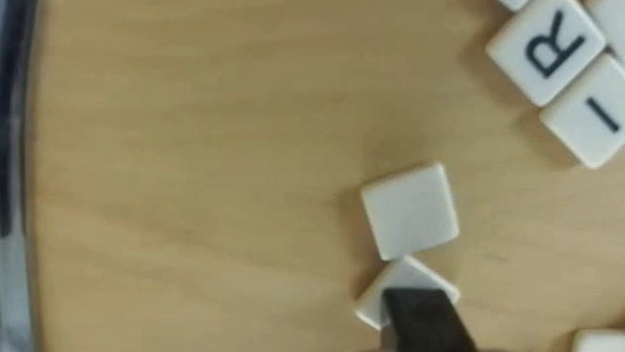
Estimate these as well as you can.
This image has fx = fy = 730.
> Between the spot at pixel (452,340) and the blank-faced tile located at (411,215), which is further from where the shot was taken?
Probably the blank-faced tile located at (411,215).
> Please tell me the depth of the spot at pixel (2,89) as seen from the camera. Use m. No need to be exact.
It's roughly 0.14 m from the lens.
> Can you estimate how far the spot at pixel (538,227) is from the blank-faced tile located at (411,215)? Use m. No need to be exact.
Around 0.03 m, point to point.
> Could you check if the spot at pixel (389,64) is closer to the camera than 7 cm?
No.
